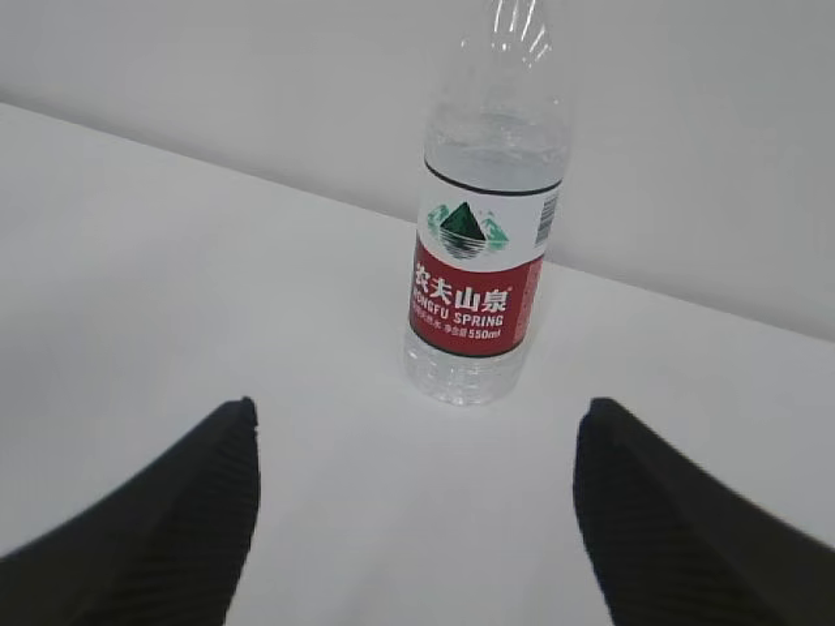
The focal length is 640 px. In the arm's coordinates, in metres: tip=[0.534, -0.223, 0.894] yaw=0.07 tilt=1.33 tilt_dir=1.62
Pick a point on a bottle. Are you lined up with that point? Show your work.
Bottle: at (497, 129)
Where the gripper would land if lowered vertically: below the picture
Gap right in the picture: about 0.039 m
Gap up in the picture: about 0.169 m
Picture right, in the arm's axes = (cos(yaw), sin(yaw)) = (cos(0.07), sin(0.07)) = (0.998, 0.070)
Picture up, in the arm's axes = (-sin(yaw), cos(yaw)) = (-0.070, 0.998)
Move = gap right * picture right + gap up * picture up = 0.039 * (0.998, 0.070) + 0.169 * (-0.070, 0.998) = (0.027, 0.171) m
New position = tip + move = (0.534, -0.223) + (0.027, 0.171) = (0.561, -0.052) m
Distance to move = sqrt(0.027^2 + 0.171^2) = 0.173 m
Lined up (within 0.02 m)? 0.173 >= 0.02, so no
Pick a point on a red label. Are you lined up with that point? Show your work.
Red label: at (467, 313)
Where the gripper would land if lowered vertically: below the picture
Gap right in the picture: about 0.038 m
Gap up in the picture: about 0.149 m
Picture right, in the arm's axes = (cos(yaw), sin(yaw)) = (cos(0.07), sin(0.07)) = (0.998, 0.070)
Picture up, in the arm's axes = (-sin(yaw), cos(yaw)) = (-0.070, 0.998)
Move = gap right * picture right + gap up * picture up = 0.038 * (0.998, 0.070) + 0.149 * (-0.070, 0.998) = (0.027, 0.151) m
New position = tip + move = (0.534, -0.223) + (0.027, 0.151) = (0.561, -0.072) m
Distance to move = sqrt(0.027^2 + 0.151^2) = 0.153 m
Lined up (within 0.02 m)? 0.153 >= 0.02, so no
